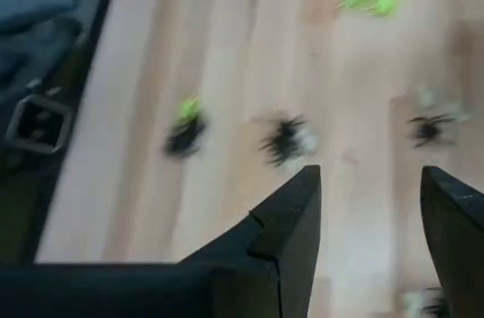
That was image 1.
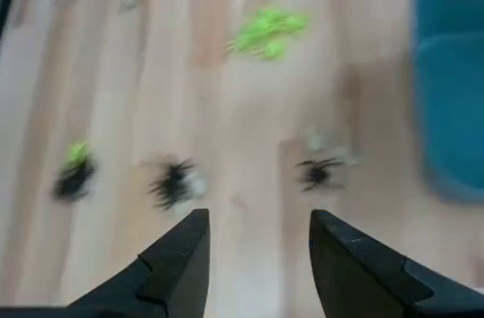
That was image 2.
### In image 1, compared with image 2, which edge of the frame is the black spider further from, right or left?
Left.

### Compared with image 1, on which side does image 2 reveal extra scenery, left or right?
Right.

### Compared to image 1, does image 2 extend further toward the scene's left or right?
Right.

